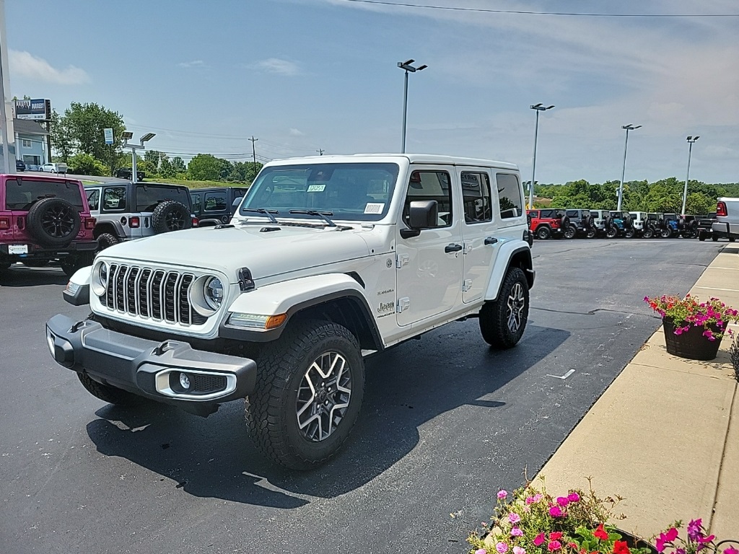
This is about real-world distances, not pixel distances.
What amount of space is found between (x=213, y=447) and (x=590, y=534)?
95.4 inches

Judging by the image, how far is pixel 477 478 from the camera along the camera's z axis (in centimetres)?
324

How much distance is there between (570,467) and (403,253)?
5.88ft

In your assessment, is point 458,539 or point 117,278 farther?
point 117,278

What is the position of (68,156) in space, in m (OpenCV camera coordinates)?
(-40.20, -16.13, 74.44)

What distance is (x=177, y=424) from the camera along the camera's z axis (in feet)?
13.0

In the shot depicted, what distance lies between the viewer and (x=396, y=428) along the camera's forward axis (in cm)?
392

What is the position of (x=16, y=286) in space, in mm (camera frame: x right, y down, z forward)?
(-6161, 170, 9750)

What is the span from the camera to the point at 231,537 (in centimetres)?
269

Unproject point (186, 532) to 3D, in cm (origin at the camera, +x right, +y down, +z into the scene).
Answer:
(-89, 124, 271)

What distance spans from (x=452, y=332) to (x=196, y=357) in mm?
4306

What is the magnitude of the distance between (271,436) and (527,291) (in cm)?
393

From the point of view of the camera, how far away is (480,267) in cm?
521

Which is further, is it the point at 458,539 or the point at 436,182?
the point at 436,182

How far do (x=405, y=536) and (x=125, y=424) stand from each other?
227cm

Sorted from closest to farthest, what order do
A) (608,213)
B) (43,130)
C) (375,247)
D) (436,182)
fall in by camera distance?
(375,247)
(436,182)
(608,213)
(43,130)

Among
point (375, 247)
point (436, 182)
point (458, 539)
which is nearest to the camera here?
point (458, 539)

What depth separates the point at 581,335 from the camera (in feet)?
22.0

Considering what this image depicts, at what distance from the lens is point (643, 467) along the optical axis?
3.31 m

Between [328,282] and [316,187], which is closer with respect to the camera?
[328,282]

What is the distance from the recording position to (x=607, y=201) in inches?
3056

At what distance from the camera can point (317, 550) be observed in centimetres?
260

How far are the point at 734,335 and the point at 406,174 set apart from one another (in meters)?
4.83
